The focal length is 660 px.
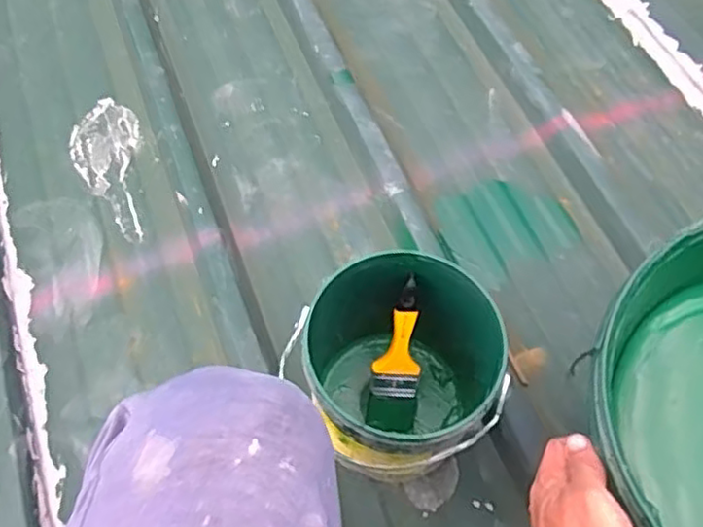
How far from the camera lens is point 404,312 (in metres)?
0.651

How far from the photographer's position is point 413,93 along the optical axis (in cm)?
96.6

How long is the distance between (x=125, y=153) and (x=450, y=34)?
0.514 metres

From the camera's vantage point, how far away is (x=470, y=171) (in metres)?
0.906

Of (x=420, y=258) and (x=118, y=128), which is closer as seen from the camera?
(x=420, y=258)

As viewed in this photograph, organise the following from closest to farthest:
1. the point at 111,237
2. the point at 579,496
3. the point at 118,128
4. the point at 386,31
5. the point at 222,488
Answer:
the point at 222,488, the point at 579,496, the point at 111,237, the point at 118,128, the point at 386,31

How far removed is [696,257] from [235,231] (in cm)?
52.5

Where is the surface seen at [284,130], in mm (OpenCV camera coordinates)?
(-95, -187, 931)

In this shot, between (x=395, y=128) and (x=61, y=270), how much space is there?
48.3cm

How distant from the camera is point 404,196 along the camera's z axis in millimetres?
858

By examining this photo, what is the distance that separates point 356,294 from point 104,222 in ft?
1.190

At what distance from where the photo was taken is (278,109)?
0.948m

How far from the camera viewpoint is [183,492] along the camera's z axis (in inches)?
13.40

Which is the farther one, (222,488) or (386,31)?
(386,31)

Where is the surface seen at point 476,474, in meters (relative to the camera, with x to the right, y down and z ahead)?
(0.134, 0.227, 0.723)

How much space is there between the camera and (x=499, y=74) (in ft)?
3.203

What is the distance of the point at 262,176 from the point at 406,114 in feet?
0.740

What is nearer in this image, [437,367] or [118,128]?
[437,367]

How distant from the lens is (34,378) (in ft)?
2.470

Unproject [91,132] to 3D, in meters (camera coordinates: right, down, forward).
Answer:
(-0.370, -0.187, 0.927)

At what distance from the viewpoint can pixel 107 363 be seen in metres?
0.766

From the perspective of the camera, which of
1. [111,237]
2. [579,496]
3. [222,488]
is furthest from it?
[111,237]

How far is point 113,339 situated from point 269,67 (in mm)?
465
